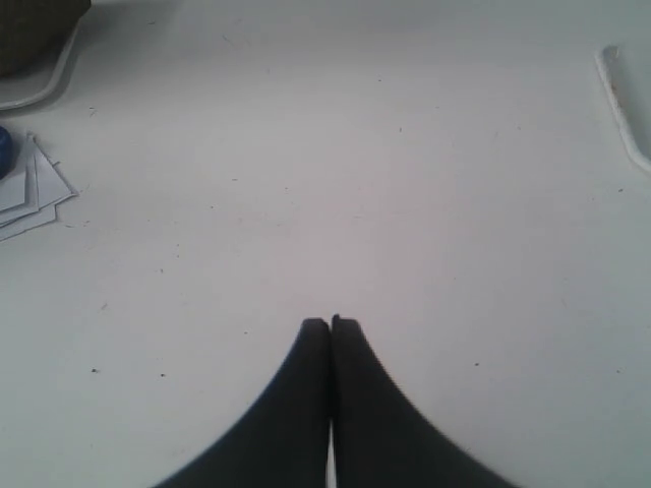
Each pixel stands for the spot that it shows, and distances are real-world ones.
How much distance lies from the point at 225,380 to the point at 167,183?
17.0cm

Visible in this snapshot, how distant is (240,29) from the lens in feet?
1.799

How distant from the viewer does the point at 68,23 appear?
530 millimetres

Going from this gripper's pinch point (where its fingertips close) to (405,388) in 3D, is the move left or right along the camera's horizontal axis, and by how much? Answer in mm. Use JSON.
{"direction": "right", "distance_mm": 37}

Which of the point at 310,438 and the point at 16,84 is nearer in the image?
the point at 310,438

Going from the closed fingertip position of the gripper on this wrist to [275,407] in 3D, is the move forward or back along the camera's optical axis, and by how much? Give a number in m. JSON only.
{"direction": "back", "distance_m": 0.041}

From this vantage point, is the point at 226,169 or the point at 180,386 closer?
the point at 180,386

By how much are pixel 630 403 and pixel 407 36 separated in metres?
0.396

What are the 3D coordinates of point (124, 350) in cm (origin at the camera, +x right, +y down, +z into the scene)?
(-10.6, 6.9, 26.8)

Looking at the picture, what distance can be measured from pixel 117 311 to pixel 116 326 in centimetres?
1.0

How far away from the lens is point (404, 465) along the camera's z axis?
0.208ft

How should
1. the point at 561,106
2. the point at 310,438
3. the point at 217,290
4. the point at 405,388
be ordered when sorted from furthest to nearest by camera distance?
the point at 561,106
the point at 217,290
the point at 405,388
the point at 310,438

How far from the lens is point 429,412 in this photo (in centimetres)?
23.2

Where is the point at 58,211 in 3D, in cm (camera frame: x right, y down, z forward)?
(-18.5, -0.7, 35.2)

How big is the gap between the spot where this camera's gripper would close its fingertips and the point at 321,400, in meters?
0.036

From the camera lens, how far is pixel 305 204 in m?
0.340

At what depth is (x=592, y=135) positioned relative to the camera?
1.234ft

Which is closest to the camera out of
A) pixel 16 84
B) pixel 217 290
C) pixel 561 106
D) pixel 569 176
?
pixel 217 290

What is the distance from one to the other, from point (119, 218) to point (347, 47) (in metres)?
0.288

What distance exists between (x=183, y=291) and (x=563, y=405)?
0.675 ft

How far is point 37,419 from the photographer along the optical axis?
0.805ft

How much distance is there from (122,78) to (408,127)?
282 mm

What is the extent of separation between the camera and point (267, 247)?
1.029 ft

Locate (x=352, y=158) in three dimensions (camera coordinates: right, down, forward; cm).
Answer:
(2.2, -4.8, 37.5)

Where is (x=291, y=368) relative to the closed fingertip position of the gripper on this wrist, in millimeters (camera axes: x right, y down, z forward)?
(-8, -5, -28)

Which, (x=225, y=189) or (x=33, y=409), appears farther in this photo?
(x=225, y=189)

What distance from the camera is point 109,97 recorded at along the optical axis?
1.516 ft
